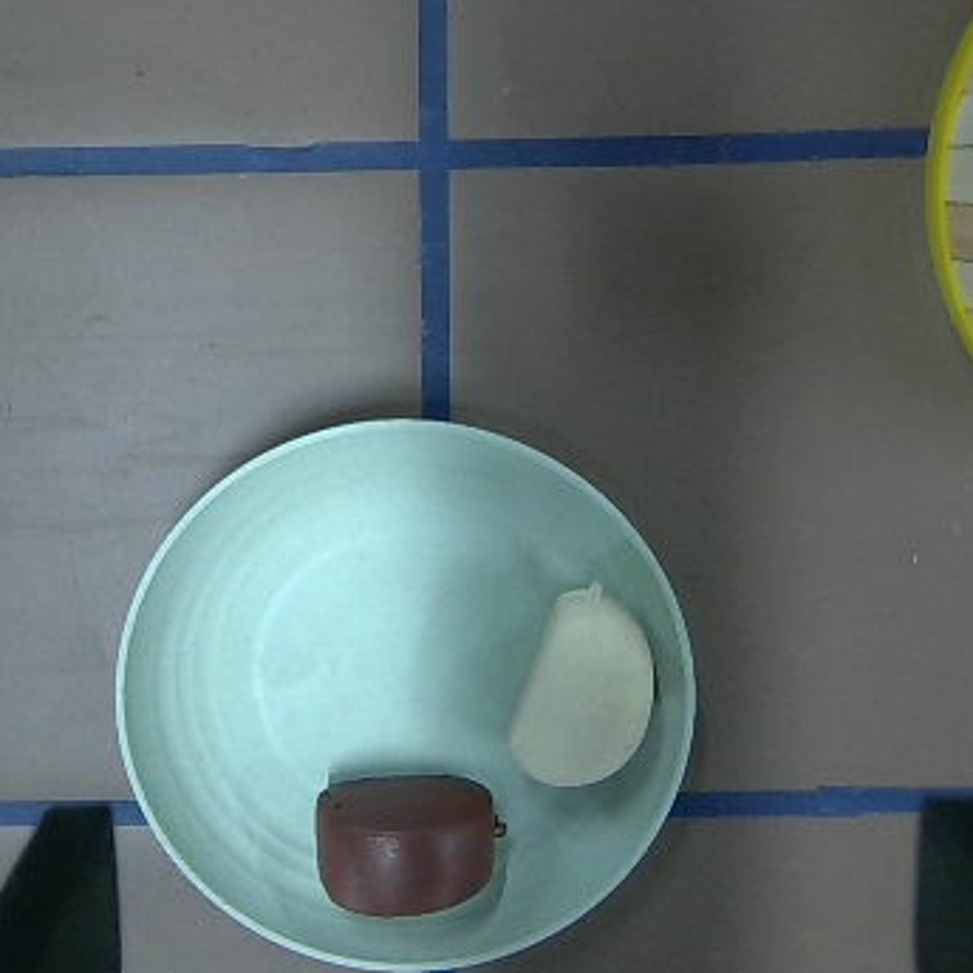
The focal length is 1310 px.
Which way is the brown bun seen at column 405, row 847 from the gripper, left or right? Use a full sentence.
The lateral correction needed for the brown bun seen at column 405, row 847 is to the left.
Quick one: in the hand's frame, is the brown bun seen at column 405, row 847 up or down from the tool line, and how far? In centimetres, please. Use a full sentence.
The up/down move of the end effector in its own frame that lines it up with the brown bun seen at column 405, row 847 is 13.4 centimetres down.
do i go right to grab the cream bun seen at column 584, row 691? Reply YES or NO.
YES
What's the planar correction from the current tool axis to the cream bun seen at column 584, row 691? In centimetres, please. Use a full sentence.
The sideways and vertical offset from the gripper's axis to the cream bun seen at column 584, row 691 is 4.6 centimetres right and 8.0 centimetres down.
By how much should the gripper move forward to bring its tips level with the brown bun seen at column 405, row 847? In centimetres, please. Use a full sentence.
The approach-axis offset between the TCP and the brown bun seen at column 405, row 847 is 26.6 centimetres.
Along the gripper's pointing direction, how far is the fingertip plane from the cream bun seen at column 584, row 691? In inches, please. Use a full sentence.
For the fingertips to be even with the cream bun seen at column 584, row 691, the arm must advance 10.5 inches.
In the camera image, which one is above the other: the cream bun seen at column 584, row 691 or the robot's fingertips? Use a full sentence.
The cream bun seen at column 584, row 691 appears above the robot's fingertips in the camera image.
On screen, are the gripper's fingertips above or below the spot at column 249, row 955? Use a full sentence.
In the photo, the gripper's fingertips are above the spot at column 249, row 955.
